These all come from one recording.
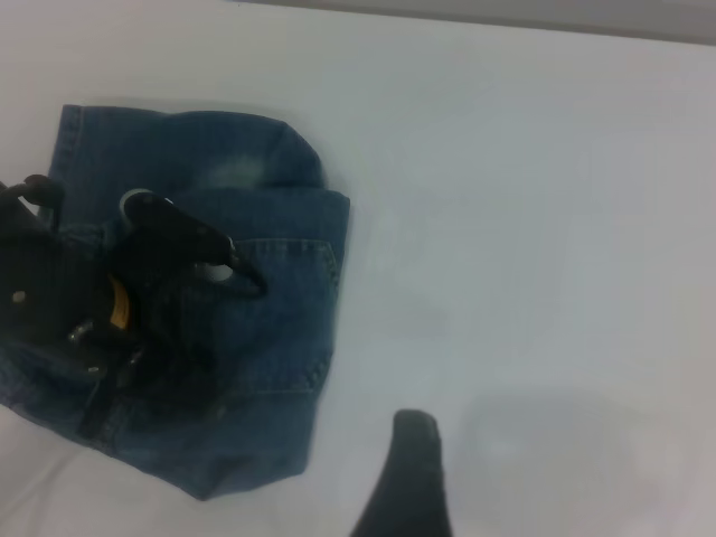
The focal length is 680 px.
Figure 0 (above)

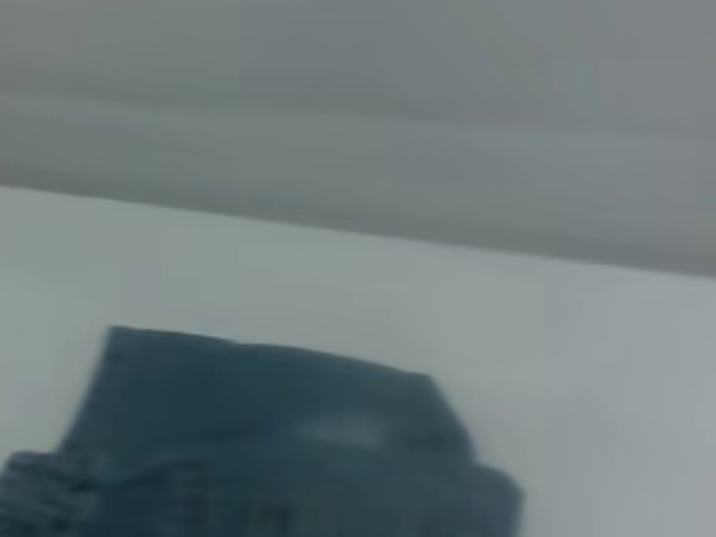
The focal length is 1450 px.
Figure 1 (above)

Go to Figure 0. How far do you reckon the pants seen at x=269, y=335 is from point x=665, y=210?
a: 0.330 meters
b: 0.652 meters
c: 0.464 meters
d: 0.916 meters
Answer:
a
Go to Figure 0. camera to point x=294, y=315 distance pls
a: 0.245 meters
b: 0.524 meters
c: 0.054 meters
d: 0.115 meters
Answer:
b
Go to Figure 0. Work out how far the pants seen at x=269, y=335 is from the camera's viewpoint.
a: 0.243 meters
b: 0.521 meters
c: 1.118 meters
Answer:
b
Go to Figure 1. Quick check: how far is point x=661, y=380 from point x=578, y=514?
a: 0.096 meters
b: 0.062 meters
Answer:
a
